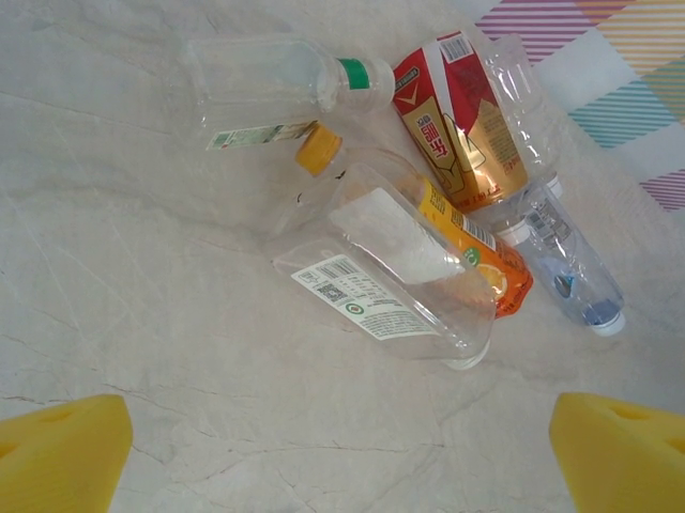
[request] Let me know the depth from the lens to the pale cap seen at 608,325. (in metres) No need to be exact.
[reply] about 0.42 m
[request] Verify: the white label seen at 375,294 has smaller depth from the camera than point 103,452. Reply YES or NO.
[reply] NO
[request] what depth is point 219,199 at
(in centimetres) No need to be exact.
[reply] about 28 cm
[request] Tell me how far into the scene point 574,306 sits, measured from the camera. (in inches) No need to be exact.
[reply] about 16 in
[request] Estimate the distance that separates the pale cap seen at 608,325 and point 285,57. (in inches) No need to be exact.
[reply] about 16 in
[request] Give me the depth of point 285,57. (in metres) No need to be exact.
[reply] about 0.25 m
